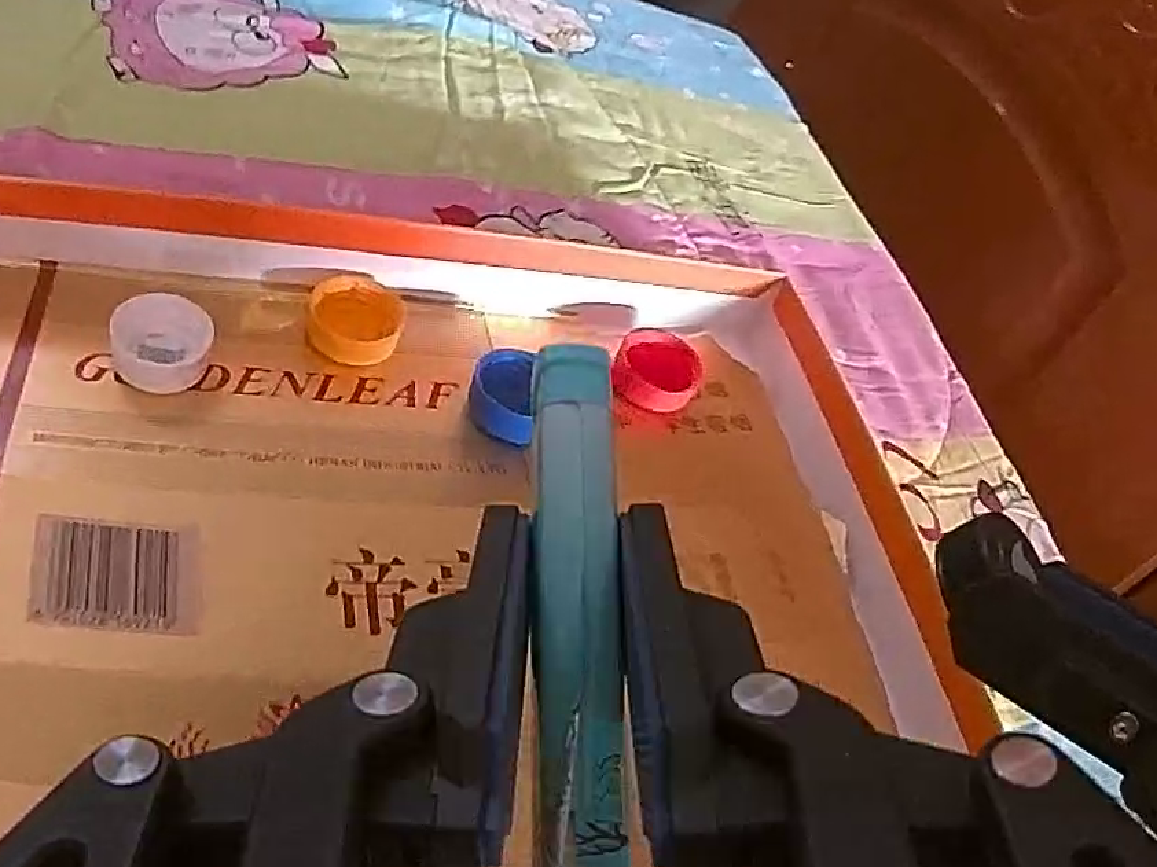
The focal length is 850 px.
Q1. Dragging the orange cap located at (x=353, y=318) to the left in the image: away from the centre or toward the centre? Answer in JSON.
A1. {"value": "away from the centre"}

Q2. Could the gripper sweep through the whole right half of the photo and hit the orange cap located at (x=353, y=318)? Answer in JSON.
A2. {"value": "no"}

